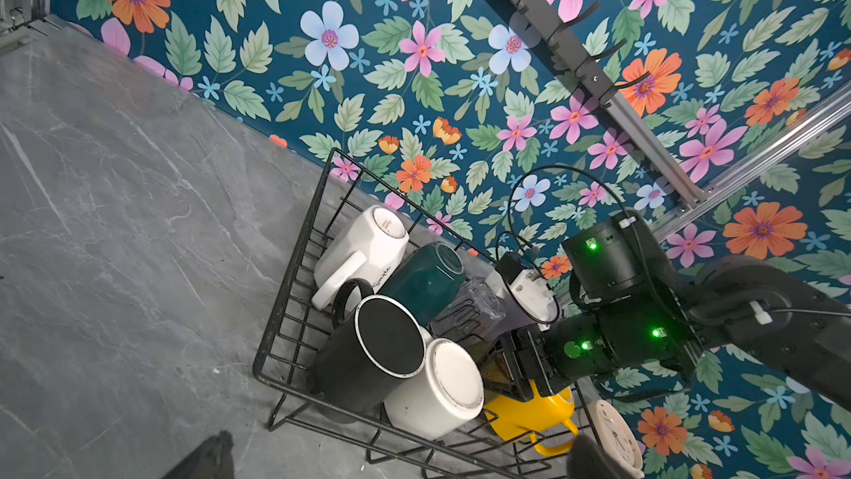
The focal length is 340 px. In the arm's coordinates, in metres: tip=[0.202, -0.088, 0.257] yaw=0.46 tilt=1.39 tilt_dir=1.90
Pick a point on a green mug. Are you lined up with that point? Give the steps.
Green mug: pixel (426, 283)
Going straight down, the gripper lands: below the image
Error right in the image ≈ 0.138 m
Error up in the image ≈ 0.267 m
Image right, in the arm's axes = (cos(yaw), sin(yaw)) = (cos(0.46), sin(0.46)) = (0.896, 0.444)
Image up, in the arm's axes = (-sin(yaw), cos(yaw)) = (-0.444, 0.896)
Move = error right × image right + error up × image up = 0.138 × (0.896, 0.444) + 0.267 × (-0.444, 0.896) = (0.005, 0.301) m
Target = tip + move = (0.202, -0.088) + (0.005, 0.301) = (0.207, 0.213) m
Length of the move = √(0.005² + 0.301²) = 0.301 m
Lined up (within 0.02 m)? 0.301 ≥ 0.02, so no
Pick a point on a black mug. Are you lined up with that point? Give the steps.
Black mug: pixel (371, 353)
Going straight down, the gripper lands: below the image
Error right in the image ≈ 0.063 m
Error up in the image ≈ 0.134 m
Image right, in the arm's axes = (cos(yaw), sin(yaw)) = (cos(0.46), sin(0.46)) = (0.896, 0.444)
Image up, in the arm's axes = (-sin(yaw), cos(yaw)) = (-0.444, 0.896)
Move = error right × image right + error up × image up = 0.063 × (0.896, 0.444) + 0.134 × (-0.444, 0.896) = (-0.003, 0.148) m
Target = tip + move = (0.202, -0.088) + (-0.003, 0.148) = (0.199, 0.060) m
Length of the move = √((-0.003)² + 0.148²) = 0.148 m
Lined up (within 0.02 m)? 0.148 ≥ 0.02, so no
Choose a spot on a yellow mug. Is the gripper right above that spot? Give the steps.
Yellow mug: pixel (534, 415)
Going straight down, the gripper lands: below the image
Error right in the image ≈ 0.316 m
Error up in the image ≈ 0.170 m
Image right, in the arm's axes = (cos(yaw), sin(yaw)) = (cos(0.46), sin(0.46)) = (0.896, 0.444)
Image up, in the arm's axes = (-sin(yaw), cos(yaw)) = (-0.444, 0.896)
Move = error right × image right + error up × image up = 0.316 × (0.896, 0.444) + 0.170 × (-0.444, 0.896) = (0.208, 0.293) m
Target = tip + move = (0.202, -0.088) + (0.208, 0.293) = (0.410, 0.205) m
Length of the move = √(0.208² + 0.293²) = 0.359 m
Lined up (within 0.02 m)? 0.359 ≥ 0.02, so no
